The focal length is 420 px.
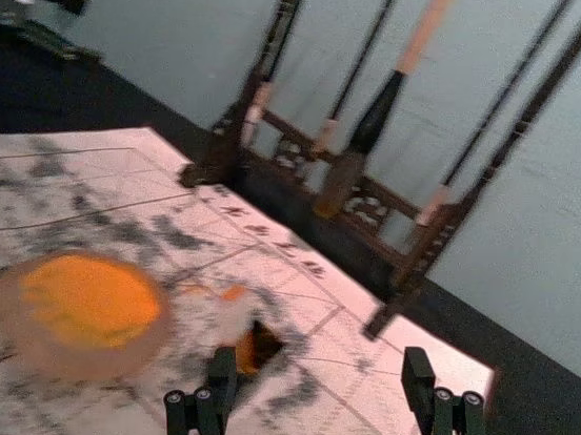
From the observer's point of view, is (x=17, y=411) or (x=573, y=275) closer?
(x=17, y=411)

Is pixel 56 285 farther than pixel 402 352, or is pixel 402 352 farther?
pixel 402 352

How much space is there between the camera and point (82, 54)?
33.6 centimetres

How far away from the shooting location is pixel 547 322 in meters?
0.445

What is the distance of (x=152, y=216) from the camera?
38.1 cm

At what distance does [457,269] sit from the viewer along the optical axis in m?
0.482

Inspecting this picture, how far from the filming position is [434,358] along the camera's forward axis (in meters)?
0.361

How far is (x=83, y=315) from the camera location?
0.243 metres

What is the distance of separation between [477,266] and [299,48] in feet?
1.132

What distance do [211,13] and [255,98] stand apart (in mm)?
236

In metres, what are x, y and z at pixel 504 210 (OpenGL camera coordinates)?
(0.235, 0.007, -0.446)

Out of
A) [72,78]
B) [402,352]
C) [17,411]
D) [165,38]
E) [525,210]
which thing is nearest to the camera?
[17,411]

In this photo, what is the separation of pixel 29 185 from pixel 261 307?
0.219 metres

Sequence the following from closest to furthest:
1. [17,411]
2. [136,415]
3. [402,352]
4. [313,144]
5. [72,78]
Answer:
[17,411] < [136,415] < [402,352] < [313,144] < [72,78]

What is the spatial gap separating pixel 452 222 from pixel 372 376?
0.463ft

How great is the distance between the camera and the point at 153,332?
0.251 m

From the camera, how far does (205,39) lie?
1.959ft

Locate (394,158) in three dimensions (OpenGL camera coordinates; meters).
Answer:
(0.125, 0.071, -0.497)

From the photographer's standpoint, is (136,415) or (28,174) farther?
(28,174)

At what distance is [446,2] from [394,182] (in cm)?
22.5

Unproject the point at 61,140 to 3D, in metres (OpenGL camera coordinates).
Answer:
(-0.235, 0.079, -0.432)

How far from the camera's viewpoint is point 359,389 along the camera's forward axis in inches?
11.63

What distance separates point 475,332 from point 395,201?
18.1 cm
